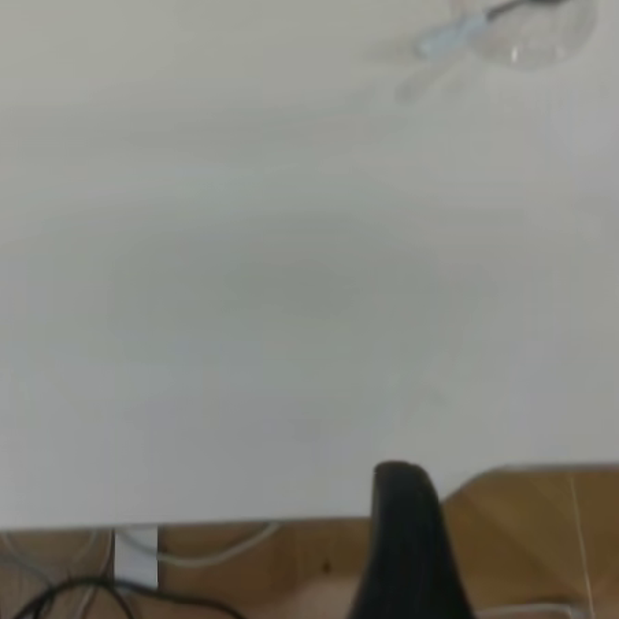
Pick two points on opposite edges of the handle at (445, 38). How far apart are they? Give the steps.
True size ≈ 5.1 cm
Edges: (418, 51), (489, 19)
Apparent size = √((489 − 418)² + (51 − 19)²) = 78 px
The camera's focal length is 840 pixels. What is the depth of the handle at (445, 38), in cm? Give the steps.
Distance = focal length × true size / apparent size = 840 × 5.1 / 78 = 54.9 cm
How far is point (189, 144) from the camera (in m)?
0.515
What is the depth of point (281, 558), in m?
1.293
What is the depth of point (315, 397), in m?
0.465
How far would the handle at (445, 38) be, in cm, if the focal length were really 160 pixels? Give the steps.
Distance = focal length × true size / apparent size = 160 × 5.1 / 78 = 10.5 cm
